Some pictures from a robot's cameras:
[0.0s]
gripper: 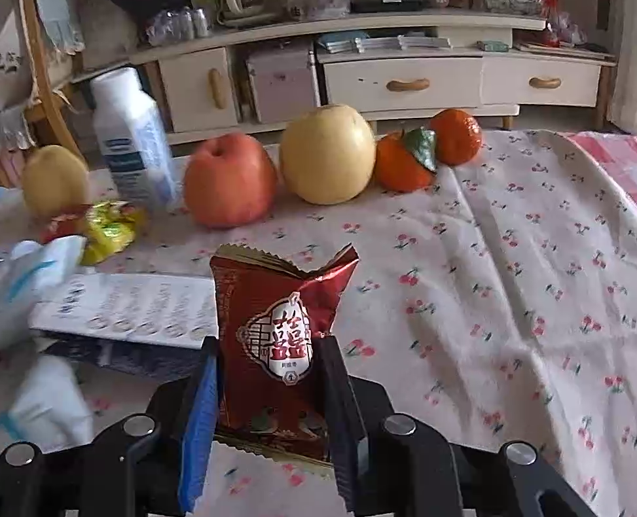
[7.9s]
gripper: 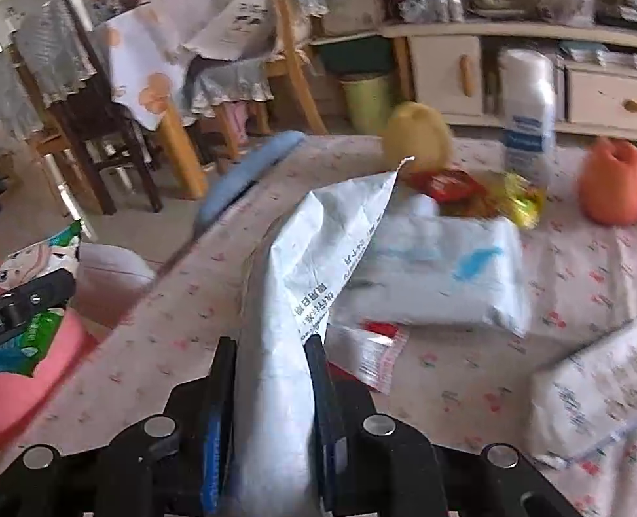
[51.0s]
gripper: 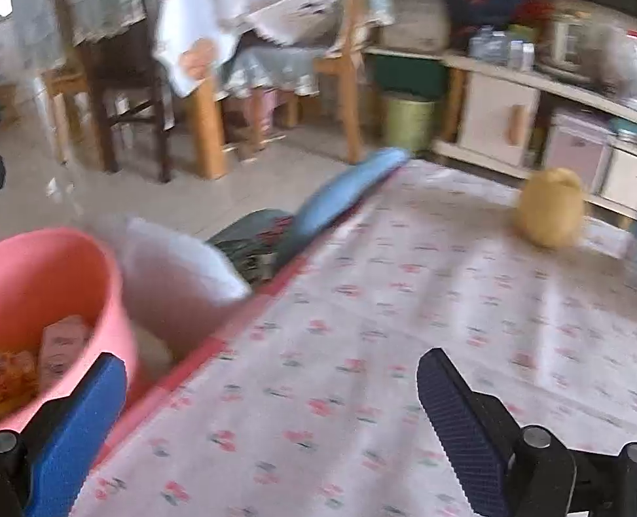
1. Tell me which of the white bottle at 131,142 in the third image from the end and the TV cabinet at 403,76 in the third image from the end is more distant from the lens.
The TV cabinet
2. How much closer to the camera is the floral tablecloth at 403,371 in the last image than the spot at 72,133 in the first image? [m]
1.016 meters
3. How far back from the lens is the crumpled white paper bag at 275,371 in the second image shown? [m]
0.091 meters
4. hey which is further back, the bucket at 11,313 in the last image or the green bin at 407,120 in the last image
The green bin
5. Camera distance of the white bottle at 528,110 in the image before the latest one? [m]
0.301 meters
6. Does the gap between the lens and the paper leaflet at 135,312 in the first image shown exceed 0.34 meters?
No
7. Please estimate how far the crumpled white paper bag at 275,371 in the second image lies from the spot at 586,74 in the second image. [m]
1.373 meters
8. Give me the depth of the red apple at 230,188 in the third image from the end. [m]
0.285 meters
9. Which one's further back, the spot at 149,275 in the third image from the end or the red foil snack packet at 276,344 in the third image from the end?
The spot at 149,275 in the third image from the end
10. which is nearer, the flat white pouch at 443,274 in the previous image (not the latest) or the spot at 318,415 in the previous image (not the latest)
The spot at 318,415 in the previous image (not the latest)
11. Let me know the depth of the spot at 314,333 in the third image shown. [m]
0.282 meters
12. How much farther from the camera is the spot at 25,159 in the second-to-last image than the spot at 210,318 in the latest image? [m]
2.483 meters
